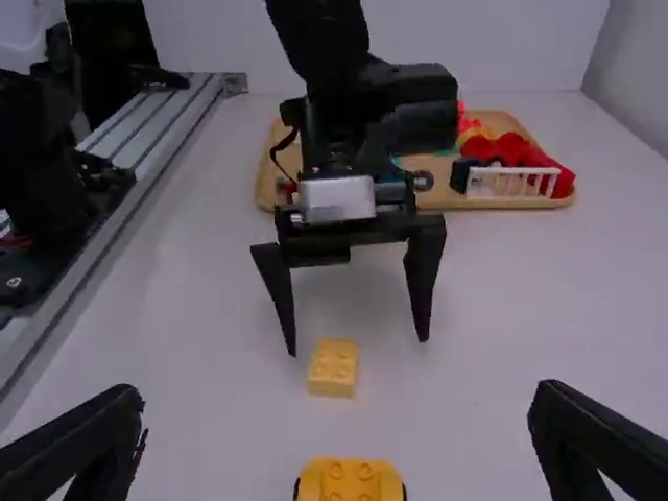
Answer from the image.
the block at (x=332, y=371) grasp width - 3.2 centimetres
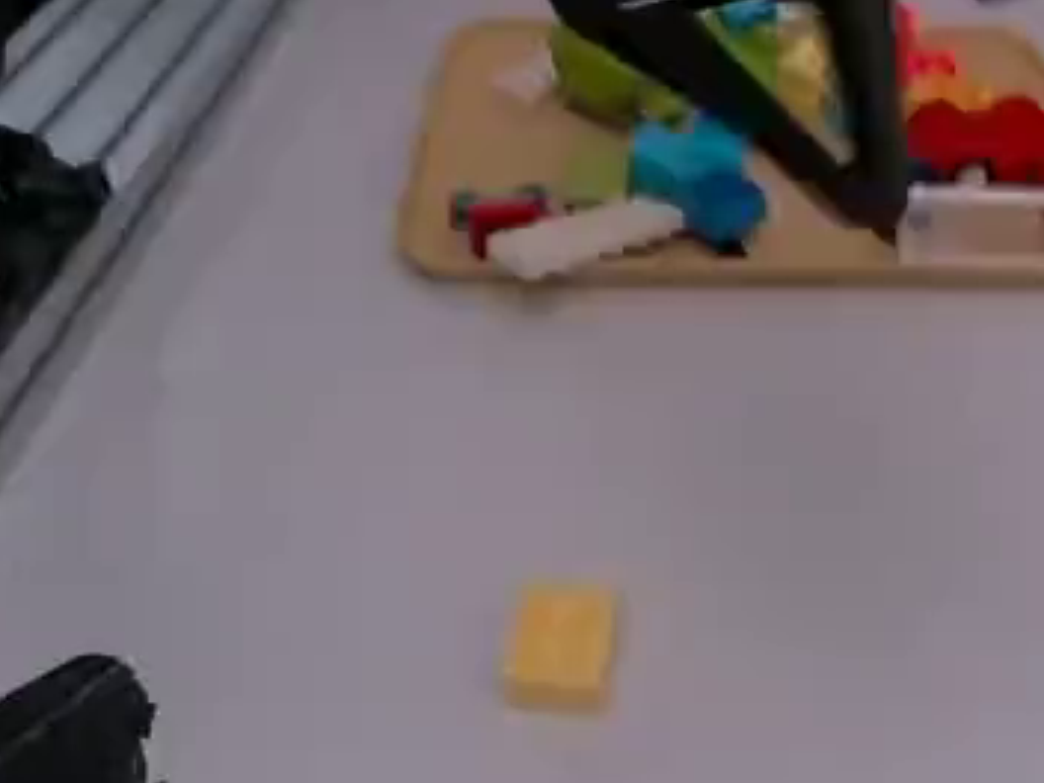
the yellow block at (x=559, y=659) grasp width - 3.3 centimetres
